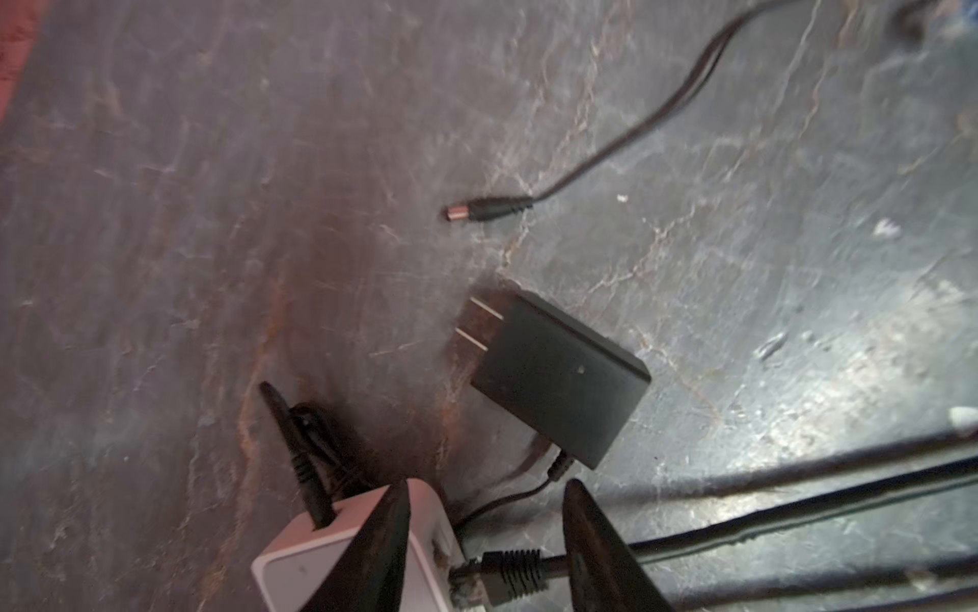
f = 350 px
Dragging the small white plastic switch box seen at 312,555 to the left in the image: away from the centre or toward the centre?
away from the centre
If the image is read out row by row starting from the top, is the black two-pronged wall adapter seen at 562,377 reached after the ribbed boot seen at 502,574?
no
